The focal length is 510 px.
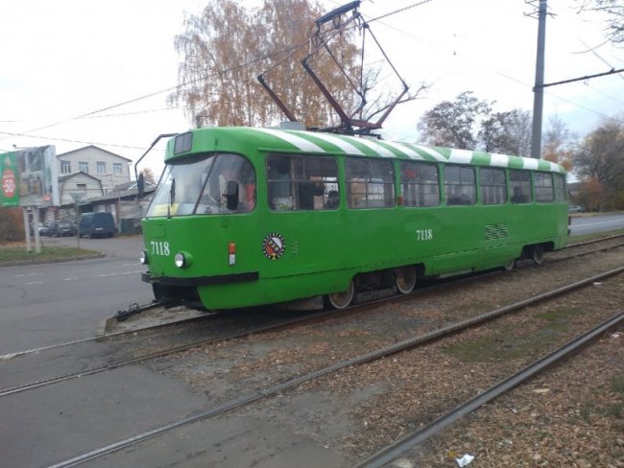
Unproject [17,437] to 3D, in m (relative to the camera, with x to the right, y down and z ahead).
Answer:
(-2.34, 1.62, 4.03)

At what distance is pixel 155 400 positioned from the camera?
4758 millimetres

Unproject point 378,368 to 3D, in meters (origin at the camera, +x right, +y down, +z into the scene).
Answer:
(0.72, 1.45, 5.46)

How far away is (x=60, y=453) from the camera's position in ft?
12.3

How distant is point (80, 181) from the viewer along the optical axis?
190 feet

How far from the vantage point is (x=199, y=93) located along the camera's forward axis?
93.1 ft

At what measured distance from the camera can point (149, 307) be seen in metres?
7.27

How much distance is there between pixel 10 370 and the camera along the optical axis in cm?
580

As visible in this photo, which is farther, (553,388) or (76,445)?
(553,388)

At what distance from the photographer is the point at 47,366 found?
19.4 ft

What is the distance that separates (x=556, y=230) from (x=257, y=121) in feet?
57.9

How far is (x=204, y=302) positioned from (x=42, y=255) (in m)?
18.1

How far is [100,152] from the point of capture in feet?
226

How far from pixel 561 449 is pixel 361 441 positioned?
143 cm

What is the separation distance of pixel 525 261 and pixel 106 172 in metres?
65.8

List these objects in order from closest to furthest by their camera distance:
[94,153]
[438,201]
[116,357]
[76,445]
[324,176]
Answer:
1. [76,445]
2. [116,357]
3. [324,176]
4. [438,201]
5. [94,153]

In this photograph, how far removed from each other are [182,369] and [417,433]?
9.28 ft

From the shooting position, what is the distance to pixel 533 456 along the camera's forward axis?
3.53 metres

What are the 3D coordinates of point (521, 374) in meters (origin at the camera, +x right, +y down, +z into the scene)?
(2.11, 1.42, 5.10)

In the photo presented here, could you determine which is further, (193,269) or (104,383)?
(193,269)

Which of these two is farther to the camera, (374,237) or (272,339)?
(374,237)

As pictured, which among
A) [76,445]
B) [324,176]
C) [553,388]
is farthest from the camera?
[324,176]

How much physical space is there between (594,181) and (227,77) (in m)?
51.9
